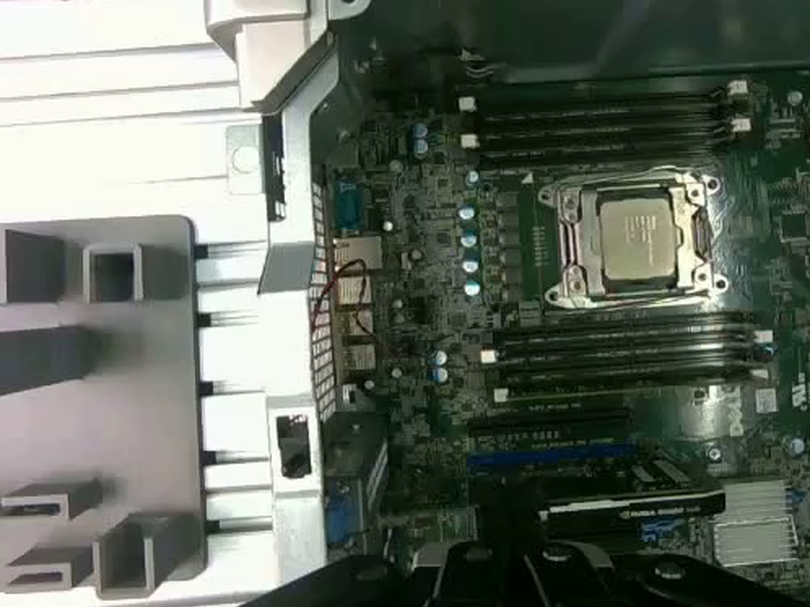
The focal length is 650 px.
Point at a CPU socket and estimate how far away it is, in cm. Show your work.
Pixel: (635, 230)
Endpoints: (560, 244), (711, 234)
Span in pixels = √((711 - 560)² + (244 - 234)²) = 151 px
True span ≈ 8.4 cm
Depth = focal length × true span / span in pixels = 650 × 8.4 / 151 = 36.2 cm
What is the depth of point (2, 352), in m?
0.296
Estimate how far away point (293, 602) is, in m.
0.098
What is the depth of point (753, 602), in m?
0.102
